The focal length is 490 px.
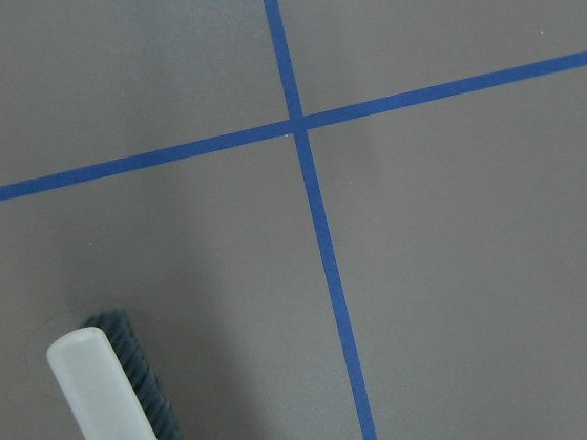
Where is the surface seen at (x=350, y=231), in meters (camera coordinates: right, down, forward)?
(0.041, 0.008, 0.348)

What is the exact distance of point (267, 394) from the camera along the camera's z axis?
0.350 metres

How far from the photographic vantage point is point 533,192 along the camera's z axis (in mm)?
352

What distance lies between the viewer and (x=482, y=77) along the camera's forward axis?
34.8cm

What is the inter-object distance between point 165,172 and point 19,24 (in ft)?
0.465

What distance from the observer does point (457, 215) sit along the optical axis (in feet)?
1.150

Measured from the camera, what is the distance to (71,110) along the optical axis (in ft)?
1.107

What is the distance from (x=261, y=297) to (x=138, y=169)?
4.96 inches

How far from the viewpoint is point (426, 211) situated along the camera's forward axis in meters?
0.350

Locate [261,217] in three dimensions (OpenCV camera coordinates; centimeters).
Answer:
(-2.2, -0.1, 34.6)

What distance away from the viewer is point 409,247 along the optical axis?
1.149 feet

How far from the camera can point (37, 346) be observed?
343mm

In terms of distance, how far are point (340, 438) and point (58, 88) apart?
319 mm

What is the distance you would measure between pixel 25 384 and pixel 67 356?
3.39 inches

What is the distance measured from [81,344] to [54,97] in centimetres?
17.2

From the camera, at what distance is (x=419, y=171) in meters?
0.349

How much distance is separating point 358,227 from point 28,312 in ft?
0.791

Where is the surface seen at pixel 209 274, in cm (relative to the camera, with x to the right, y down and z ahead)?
(-6.0, 3.9, 34.6)
